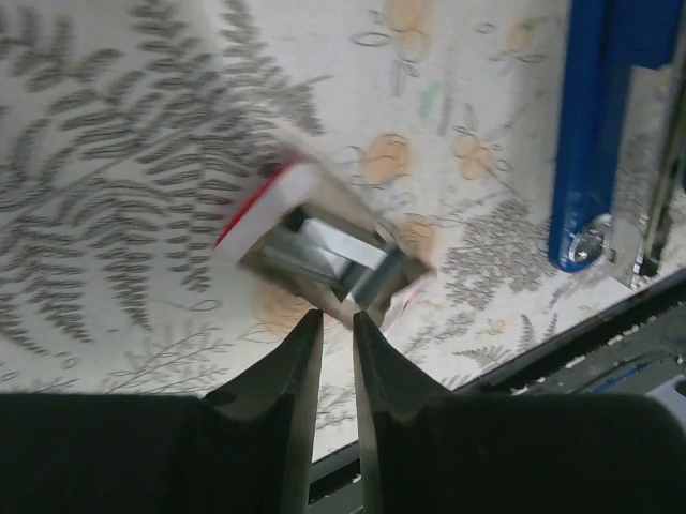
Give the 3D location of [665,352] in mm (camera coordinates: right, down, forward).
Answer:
(259, 73, 333)

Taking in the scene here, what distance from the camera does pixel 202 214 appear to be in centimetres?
12.4

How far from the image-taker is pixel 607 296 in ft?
0.818

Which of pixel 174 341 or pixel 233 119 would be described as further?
pixel 174 341

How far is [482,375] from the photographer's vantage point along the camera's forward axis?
0.245 metres

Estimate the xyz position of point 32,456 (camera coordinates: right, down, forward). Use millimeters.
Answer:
(-23, 14, 31)

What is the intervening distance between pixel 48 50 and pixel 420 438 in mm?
108

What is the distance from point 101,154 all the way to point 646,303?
330 mm

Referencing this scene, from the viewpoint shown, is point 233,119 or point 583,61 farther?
point 583,61

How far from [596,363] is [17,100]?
0.345m

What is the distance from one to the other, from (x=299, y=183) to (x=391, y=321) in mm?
82

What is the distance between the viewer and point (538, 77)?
14.3cm

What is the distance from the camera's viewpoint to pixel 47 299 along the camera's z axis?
0.394ft

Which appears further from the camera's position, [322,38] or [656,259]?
[656,259]

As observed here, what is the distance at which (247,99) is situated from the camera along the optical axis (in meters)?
0.111

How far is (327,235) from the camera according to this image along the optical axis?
0.442ft

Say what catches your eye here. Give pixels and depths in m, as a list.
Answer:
- silvery strip [338,254]: 0.142 m

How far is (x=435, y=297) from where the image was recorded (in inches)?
7.38
